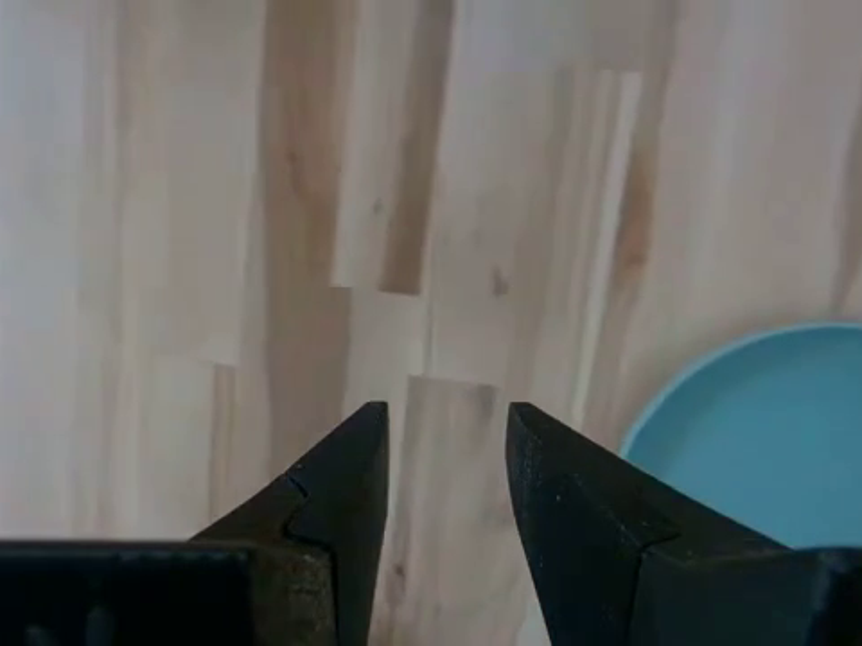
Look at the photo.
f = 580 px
How far ahead of your fingertips is the plate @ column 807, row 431, counting only the way the gripper faces? Give it in m. Answer in a sentence.
Answer:
In the gripper's forward direction, the gap from the tips to the plate measures 0.148 meters.
What move in the plane at right angles to the fingers makes the tool tip face the plate head-on? Give it in m. Answer in a sentence.
Answer:
Before approaching the plate, the arm must first move 0.184 meters to the right and 0.086 meters down.
